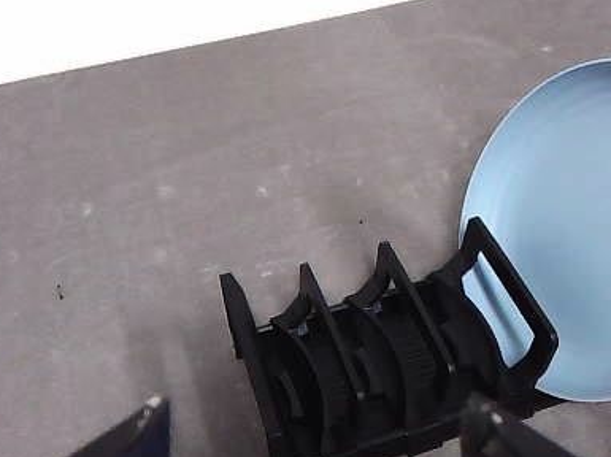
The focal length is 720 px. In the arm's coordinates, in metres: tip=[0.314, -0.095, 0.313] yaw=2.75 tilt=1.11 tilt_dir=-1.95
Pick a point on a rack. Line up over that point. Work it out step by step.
Rack: pixel (353, 370)
Going straight down, the gripper lands: below the image
Gap right in the image ≈ 0.012 m
Gap up in the image ≈ 0.168 m
Image right, in the arm's axes = (cos(yaw), sin(yaw)) = (cos(2.75), sin(2.75)) = (-0.924, 0.382)
Image up, in the arm's axes = (-sin(yaw), cos(yaw)) = (-0.382, -0.924)
Move = gap right · image right + gap up · image up = 0.012 · (-0.924, 0.382) + 0.168 · (-0.382, -0.924) = (-0.075, -0.151) m
Target = tip + move = (0.314, -0.095) + (-0.075, -0.151) = (0.239, -0.246) m
Distance to move = √((-0.075)² + (-0.151)²) = 0.169 m
Lined up before moving (within 0.02 m)? 0.169 ≥ 0.02, so no
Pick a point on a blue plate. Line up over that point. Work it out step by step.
Blue plate: pixel (608, 227)
Going straight down, the gripper lands: below the image
Gap right in the image ≈ 0.171 m
Gap up in the image ≈ 0.250 m
Image right, in the arm's axes = (cos(yaw), sin(yaw)) = (cos(2.75), sin(2.75)) = (-0.924, 0.382)
Image up, in the arm's axes = (-sin(yaw), cos(yaw)) = (-0.382, -0.924)
Move = gap right · image right + gap up · image up = 0.171 · (-0.924, 0.382) + 0.250 · (-0.382, -0.924) = (-0.254, -0.166) m
Target = tip + move = (0.314, -0.095) + (-0.254, -0.166) = (0.060, -0.261) m
Distance to move = √((-0.254)² + (-0.166)²) = 0.303 m
Lined up before moving (within 0.02 m)? 0.303 ≥ 0.02, so no
